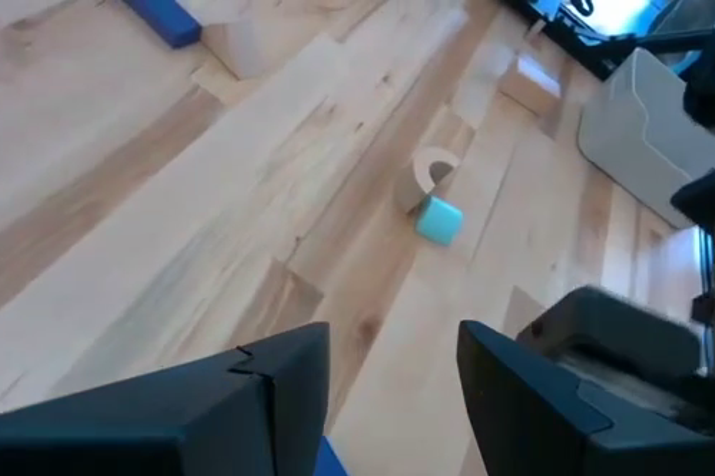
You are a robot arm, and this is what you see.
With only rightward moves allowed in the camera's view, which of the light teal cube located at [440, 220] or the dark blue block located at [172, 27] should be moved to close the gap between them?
The dark blue block.
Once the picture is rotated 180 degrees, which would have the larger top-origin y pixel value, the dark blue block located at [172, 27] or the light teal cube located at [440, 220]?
The dark blue block.
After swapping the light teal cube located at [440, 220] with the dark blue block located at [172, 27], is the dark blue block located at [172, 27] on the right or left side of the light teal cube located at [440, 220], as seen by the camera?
Right.
